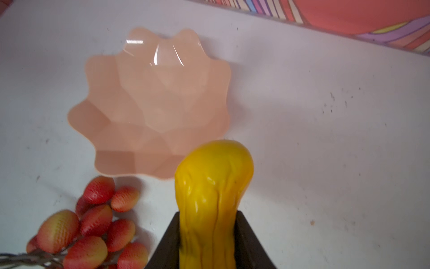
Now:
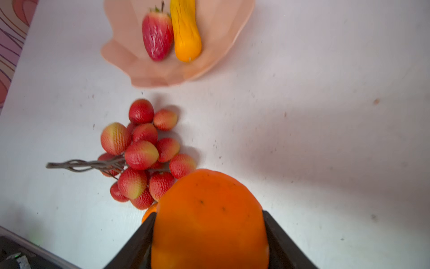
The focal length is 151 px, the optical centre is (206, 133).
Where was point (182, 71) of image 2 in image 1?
[154, 150]
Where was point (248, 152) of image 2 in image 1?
hidden
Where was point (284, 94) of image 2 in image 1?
[245, 195]
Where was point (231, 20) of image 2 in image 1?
[209, 117]
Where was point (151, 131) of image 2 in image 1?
[105, 219]
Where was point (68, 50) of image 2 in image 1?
[30, 76]
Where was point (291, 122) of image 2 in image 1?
hidden
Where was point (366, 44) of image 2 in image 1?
[310, 168]
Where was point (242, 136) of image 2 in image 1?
hidden
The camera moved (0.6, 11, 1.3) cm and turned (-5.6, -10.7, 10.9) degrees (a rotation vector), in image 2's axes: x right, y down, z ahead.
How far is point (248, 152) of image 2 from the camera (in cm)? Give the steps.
Match in image 1: hidden, so can't triangulate
Estimated depth ≈ 22.6 cm
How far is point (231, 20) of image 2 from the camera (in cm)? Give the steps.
Match in image 1: (209, 117)
Lens distortion: small, but non-square pixels can throw off triangulation
Estimated depth ≈ 23.1 cm
